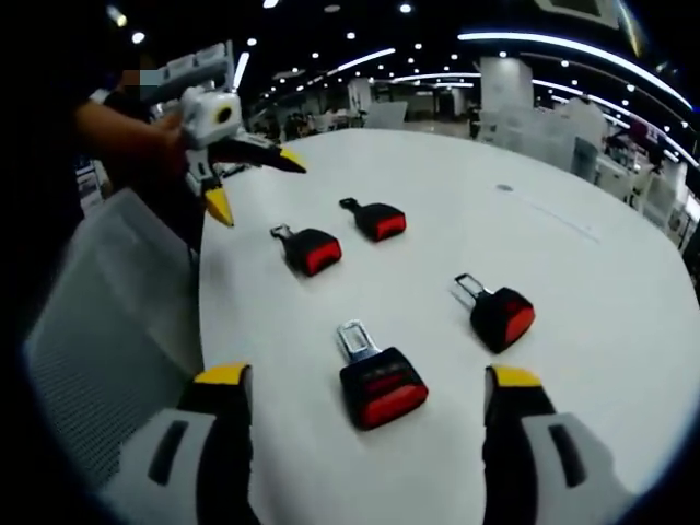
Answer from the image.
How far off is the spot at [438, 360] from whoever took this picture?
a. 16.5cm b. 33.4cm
a. 16.5cm
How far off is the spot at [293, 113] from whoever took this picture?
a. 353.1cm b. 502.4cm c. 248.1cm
b. 502.4cm
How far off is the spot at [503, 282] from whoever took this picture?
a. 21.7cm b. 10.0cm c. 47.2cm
a. 21.7cm
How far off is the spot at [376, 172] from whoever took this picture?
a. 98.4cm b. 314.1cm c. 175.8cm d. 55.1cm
d. 55.1cm
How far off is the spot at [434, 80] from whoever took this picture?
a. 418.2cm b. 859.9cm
a. 418.2cm
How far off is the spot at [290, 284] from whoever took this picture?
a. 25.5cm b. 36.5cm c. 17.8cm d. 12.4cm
a. 25.5cm
